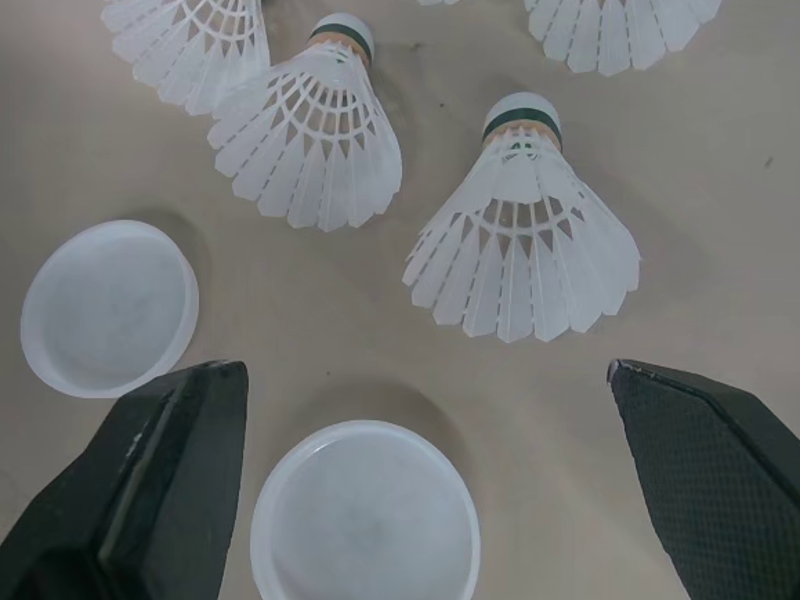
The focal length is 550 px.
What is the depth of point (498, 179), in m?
0.16
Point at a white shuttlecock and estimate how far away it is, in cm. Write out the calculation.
Location: (524, 253)
Endpoints: (456, 191), (629, 289)
Span in the image = √((629 - 456)² + (289 - 191)²) = 199 px
Physical span ≈ 5.8 cm
Distance from the camera = focal length · physical span / span in the image = 550 · 5.8 / 199 = 16.0 cm
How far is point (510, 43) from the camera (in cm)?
19.5
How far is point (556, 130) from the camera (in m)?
0.17
